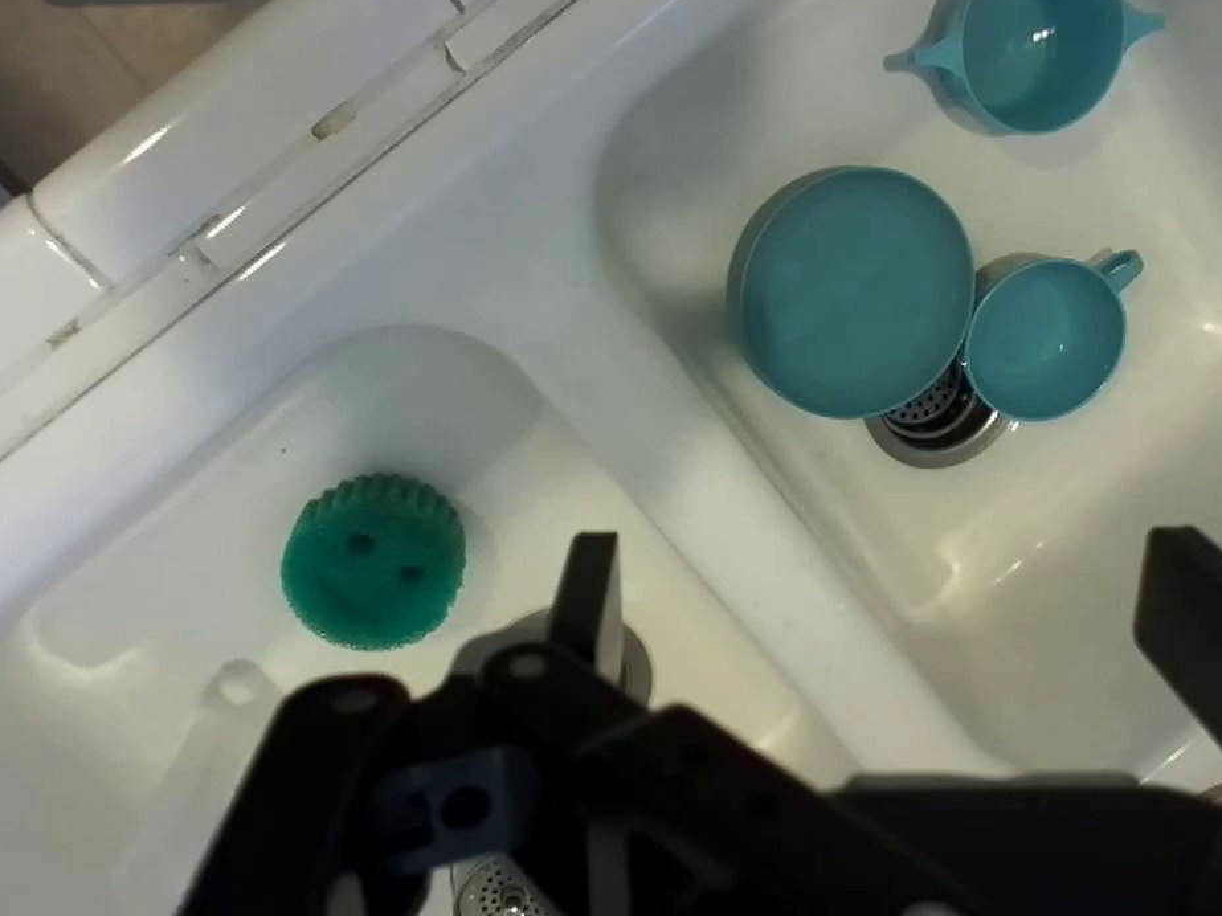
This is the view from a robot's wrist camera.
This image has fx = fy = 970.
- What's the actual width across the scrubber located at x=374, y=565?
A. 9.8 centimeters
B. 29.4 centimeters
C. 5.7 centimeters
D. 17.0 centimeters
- A
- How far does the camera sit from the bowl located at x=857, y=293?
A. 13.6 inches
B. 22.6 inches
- B
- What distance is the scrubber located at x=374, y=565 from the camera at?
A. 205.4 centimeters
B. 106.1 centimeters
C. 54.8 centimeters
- C
